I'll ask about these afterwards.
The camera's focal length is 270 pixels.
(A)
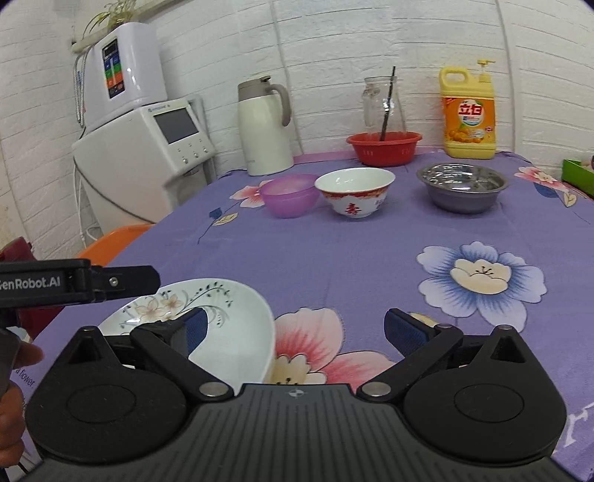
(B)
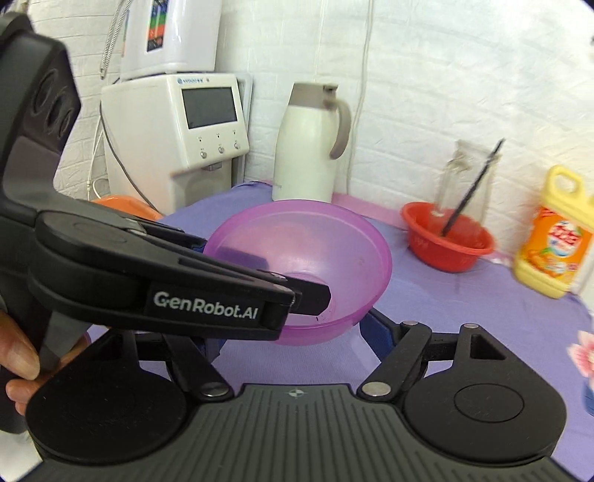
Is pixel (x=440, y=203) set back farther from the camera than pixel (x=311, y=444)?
Yes.
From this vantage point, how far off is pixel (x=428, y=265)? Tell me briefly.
Somewhere near 0.430 m.
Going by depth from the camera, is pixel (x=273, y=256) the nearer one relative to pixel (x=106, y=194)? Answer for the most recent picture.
Yes.
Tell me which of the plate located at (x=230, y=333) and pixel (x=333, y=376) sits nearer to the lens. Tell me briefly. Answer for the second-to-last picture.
That's pixel (x=333, y=376).
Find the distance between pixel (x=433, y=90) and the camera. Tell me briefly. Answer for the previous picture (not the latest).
Looks like 0.613 m.
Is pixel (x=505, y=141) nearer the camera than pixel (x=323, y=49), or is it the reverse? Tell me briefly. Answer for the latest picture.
Pixel (x=505, y=141) is in front.
